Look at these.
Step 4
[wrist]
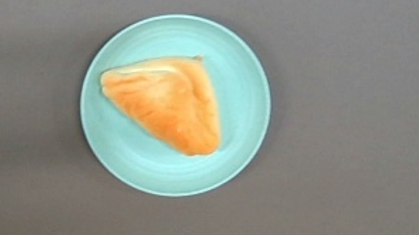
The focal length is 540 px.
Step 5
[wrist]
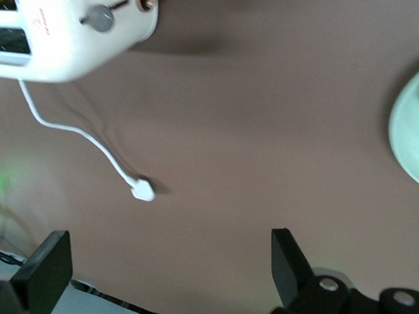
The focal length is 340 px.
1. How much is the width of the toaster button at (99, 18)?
26 millimeters.
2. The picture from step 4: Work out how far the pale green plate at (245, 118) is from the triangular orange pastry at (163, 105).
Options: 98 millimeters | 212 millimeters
98 millimeters
